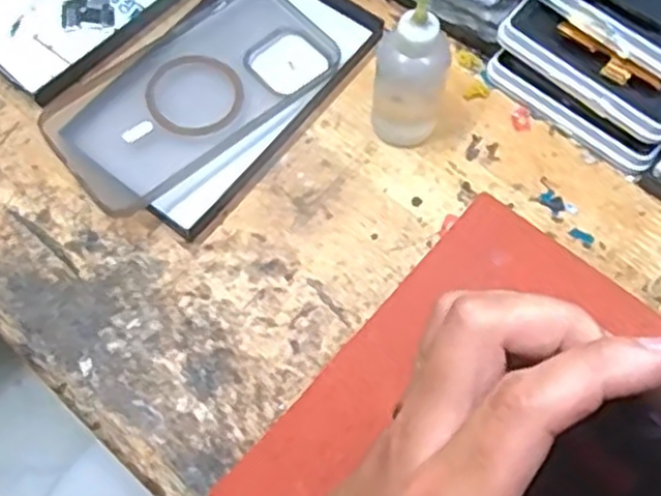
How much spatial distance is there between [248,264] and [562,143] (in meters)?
0.18

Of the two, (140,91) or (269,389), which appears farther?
(140,91)

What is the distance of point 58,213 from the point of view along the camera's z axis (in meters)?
0.40

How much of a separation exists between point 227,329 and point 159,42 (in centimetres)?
17.1

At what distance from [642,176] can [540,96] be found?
0.220 ft

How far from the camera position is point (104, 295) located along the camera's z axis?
0.39 meters

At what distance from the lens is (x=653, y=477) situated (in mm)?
270

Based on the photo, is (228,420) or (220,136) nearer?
(228,420)

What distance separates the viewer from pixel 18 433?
105.8 centimetres

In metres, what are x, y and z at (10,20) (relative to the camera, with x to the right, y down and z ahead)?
(-0.197, -0.139, 0.444)

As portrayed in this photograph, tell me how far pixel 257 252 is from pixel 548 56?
187mm

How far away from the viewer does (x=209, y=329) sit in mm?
384

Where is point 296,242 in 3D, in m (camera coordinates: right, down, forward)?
(-0.018, -0.004, 0.402)

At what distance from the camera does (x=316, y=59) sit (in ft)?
1.48

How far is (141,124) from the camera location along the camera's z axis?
40.7cm

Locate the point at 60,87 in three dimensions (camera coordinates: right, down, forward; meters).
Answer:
(-0.153, -0.090, 0.417)

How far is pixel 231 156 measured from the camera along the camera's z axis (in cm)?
41.1

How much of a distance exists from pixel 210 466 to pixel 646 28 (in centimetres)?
30.0

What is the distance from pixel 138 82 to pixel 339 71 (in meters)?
0.11

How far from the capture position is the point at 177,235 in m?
0.40
